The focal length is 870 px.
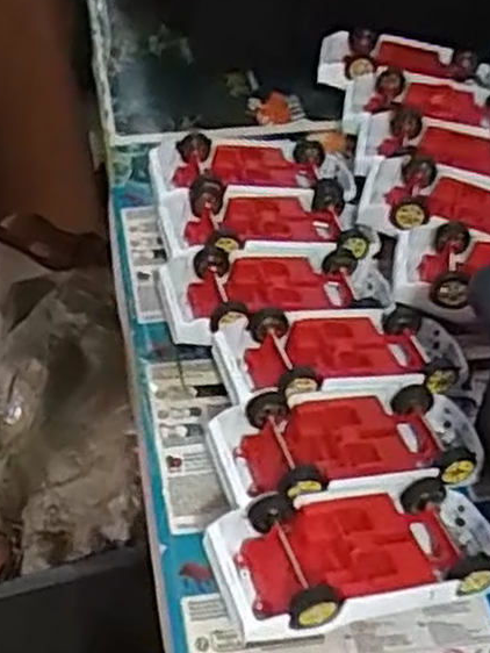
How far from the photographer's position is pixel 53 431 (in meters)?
1.135

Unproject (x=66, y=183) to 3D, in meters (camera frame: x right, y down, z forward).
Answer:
(-0.160, -0.128, 0.777)

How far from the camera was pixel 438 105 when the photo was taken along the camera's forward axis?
61.6 centimetres

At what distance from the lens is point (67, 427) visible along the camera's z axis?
44.59 inches

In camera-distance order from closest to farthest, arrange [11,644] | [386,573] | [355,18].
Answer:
[386,573] < [11,644] < [355,18]

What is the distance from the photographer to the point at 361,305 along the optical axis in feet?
1.561

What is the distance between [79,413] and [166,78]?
1.901 ft

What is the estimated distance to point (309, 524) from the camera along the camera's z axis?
0.372m

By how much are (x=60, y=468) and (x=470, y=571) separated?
0.830m

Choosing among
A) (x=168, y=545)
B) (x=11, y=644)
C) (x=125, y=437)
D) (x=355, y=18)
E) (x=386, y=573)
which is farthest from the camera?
(x=125, y=437)

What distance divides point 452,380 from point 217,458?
0.135 meters

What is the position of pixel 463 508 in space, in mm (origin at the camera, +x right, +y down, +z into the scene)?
(101, 85, 408)

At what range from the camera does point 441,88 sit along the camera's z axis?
63.4 centimetres

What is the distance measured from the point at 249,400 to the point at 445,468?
0.311 feet

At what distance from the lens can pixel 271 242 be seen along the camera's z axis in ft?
1.632

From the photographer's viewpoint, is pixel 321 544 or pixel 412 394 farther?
pixel 412 394

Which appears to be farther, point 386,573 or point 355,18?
point 355,18

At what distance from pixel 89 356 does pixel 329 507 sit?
0.876m

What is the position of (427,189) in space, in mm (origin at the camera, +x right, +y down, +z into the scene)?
(112, -84, 558)

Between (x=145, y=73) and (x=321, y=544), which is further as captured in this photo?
(x=145, y=73)

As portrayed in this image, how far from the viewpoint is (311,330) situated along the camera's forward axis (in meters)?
0.451

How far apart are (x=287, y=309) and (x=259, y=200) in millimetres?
98

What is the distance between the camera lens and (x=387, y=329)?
48.4 centimetres
